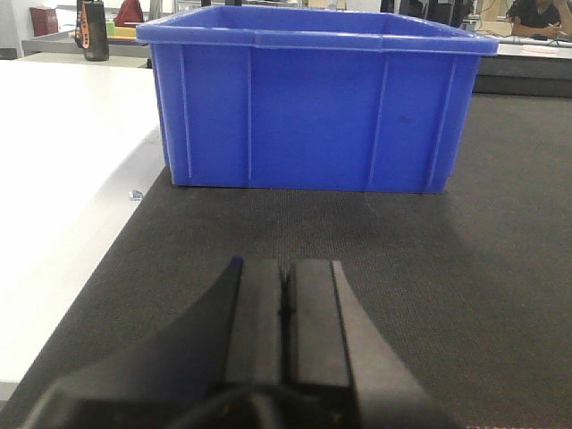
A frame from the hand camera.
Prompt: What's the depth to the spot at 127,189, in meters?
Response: 0.533 meters

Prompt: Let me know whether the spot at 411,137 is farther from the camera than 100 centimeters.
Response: no

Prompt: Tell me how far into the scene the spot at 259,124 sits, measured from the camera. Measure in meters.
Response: 0.466 meters

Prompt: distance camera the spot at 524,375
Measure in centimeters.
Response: 27.0 centimeters

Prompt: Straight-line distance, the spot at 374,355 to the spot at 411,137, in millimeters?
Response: 423 millimeters

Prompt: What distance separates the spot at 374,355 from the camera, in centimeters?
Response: 7.9 centimeters

